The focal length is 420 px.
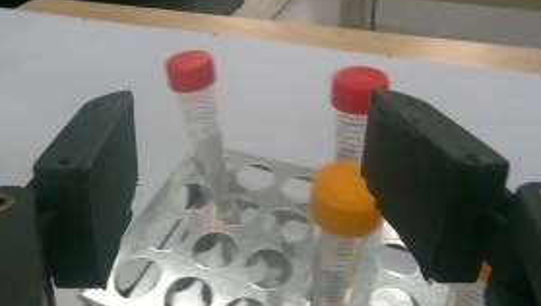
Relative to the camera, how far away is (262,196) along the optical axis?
0.199 meters

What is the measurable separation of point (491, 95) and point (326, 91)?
0.144 meters

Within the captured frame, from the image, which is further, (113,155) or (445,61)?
(445,61)

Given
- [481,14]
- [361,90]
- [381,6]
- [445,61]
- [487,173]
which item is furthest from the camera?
[481,14]

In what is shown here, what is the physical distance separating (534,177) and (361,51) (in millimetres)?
242

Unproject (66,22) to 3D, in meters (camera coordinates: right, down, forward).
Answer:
(-0.282, -0.182, 0.547)

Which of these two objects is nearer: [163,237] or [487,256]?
[487,256]

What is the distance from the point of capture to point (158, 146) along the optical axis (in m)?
0.342

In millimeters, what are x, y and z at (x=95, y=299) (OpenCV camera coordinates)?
(-67, 56, 157)

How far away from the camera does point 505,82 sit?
416mm

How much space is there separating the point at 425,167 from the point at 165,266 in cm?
11.9

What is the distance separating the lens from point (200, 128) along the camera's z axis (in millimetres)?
192

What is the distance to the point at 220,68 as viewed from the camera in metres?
0.440

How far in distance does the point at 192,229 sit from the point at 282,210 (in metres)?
0.040

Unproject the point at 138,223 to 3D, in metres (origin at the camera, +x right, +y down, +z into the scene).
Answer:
(-0.059, 0.032, 0.185)

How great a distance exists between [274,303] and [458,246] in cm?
9.2

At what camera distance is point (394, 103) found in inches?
3.74

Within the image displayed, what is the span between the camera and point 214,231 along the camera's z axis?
182 mm

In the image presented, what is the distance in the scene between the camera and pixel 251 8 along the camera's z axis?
2387 millimetres

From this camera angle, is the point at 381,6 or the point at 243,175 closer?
the point at 243,175

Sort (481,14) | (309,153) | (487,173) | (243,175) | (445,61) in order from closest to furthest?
(487,173) < (243,175) < (309,153) < (445,61) < (481,14)

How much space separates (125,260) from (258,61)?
319mm

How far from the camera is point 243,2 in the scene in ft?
7.390
